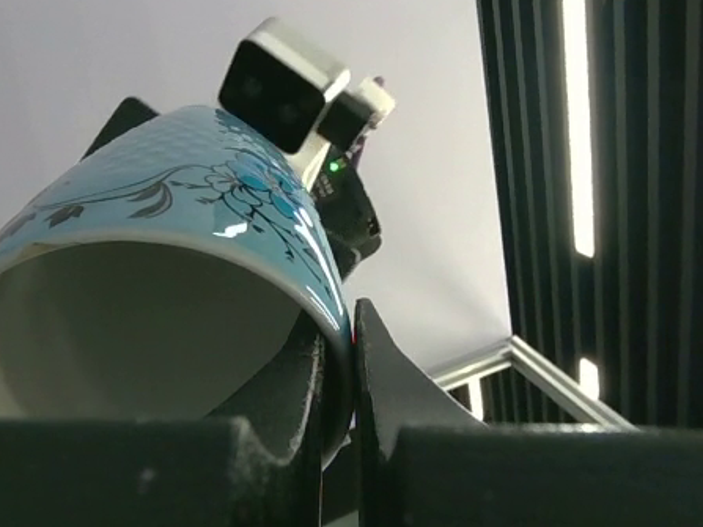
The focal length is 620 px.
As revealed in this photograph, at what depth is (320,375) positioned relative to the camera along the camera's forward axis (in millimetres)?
103

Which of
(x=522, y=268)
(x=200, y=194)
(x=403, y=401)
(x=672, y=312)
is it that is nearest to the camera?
(x=403, y=401)

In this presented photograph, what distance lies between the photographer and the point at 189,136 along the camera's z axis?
0.140 metres

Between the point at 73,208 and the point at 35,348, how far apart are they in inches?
1.91

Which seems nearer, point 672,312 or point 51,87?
point 51,87

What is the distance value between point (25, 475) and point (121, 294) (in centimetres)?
13.4

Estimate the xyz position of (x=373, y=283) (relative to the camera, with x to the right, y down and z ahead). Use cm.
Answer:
(3.1, 2.9, 89.7)

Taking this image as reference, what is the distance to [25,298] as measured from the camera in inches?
5.47

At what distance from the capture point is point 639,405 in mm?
2872

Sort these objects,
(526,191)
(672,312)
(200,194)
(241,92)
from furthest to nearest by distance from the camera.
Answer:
(526,191) > (672,312) > (241,92) > (200,194)

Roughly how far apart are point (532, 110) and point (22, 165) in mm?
2538

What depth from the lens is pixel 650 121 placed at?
215.6 centimetres

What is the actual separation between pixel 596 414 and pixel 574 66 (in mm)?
1957

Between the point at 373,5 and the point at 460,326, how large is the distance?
1.622 feet

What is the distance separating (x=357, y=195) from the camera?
13.17 inches

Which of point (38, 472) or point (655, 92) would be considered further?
point (655, 92)

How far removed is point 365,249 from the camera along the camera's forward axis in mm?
376

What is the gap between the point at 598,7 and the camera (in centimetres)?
225.7

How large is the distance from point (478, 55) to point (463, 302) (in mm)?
368

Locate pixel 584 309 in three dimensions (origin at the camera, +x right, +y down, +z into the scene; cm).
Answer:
(111.5, 21.6, 296.6)

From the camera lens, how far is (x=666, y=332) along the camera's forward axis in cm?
252.7

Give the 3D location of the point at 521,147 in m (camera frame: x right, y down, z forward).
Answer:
(0.825, -0.568, 2.976)
